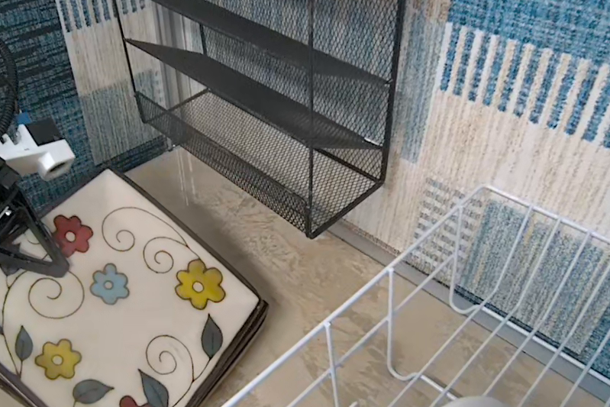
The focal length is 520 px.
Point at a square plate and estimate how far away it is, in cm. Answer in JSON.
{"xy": [122, 334], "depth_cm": 47.8}
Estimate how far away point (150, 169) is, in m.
0.797
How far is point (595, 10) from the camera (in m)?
0.393
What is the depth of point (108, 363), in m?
0.463
